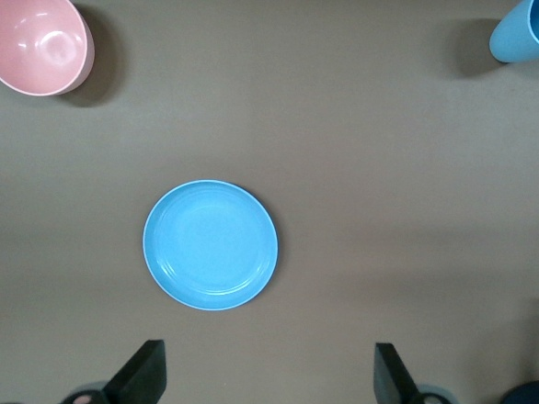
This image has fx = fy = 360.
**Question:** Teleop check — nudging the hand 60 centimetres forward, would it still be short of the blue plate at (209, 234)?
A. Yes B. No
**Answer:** B. No

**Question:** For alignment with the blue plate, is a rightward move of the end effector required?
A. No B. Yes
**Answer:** A. No

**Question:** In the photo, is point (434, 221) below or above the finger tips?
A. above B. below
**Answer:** A. above

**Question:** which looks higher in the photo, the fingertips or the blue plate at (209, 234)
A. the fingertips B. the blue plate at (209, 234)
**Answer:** B. the blue plate at (209, 234)

